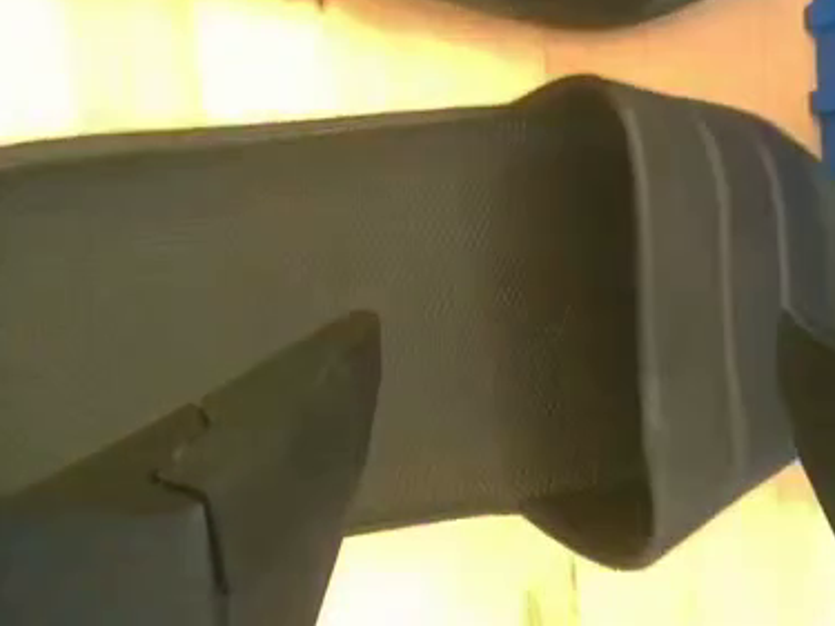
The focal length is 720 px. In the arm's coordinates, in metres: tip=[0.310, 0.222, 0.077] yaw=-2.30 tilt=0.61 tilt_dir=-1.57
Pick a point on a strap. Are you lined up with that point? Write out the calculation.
Strap: pixel (709, 379)
Going straight down, the gripper lands at: (439, 309)
Offset right in the image ≈ 0.049 m
Offset up in the image ≈ -0.015 m
Image right, in the arm's axes = (cos(yaw), sin(yaw)) = (cos(-2.30), sin(-2.30)) = (-0.666, -0.746)
Image up, in the arm's axes = (-sin(yaw), cos(yaw)) = (0.746, -0.666)
Move = offset right * image right + offset up * image up = 0.049 * (-0.666, -0.746) + (-0.015) * (0.746, -0.666) = (-0.044, -0.027) m
New position = tip + move = (0.310, 0.222) + (-0.044, -0.027) = (0.266, 0.195) m
Distance to move = sqrt((-0.044)^2 + (-0.027)^2) = 0.052 m
Lined up (within 0.02 m)? 0.052 >= 0.02, so no
